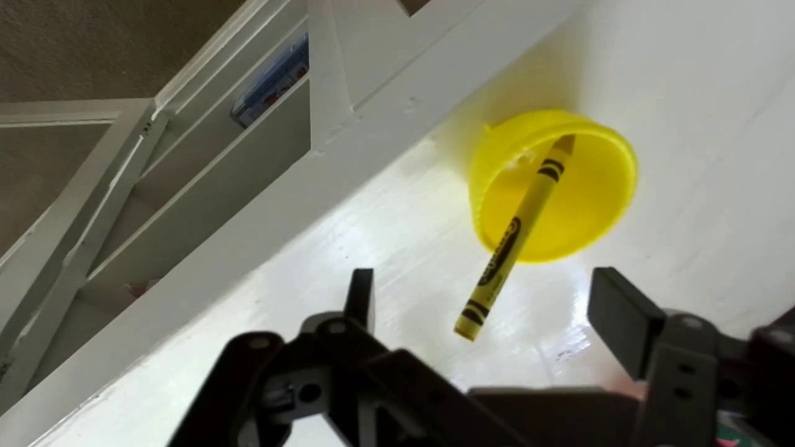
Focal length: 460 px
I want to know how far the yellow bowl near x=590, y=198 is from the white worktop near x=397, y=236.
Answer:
3.2 inches
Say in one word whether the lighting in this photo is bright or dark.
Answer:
Bright
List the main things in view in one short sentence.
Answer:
There is a yellow crayon, a yellow cup, a white surface, black gripper fingers, white shelving with a blue item, and a brownish floor.
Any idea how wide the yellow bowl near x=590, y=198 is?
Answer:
2.3 inches
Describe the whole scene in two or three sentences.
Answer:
A black robotic gripper is open above a shiny white surface, where a yellow crayon rests with one end inside a small yellow cup. To the left, beyond the edge of the surface, there are white shelf-like compartments with a blue item in one of them. A brownish floor is visible in the upper left corner.
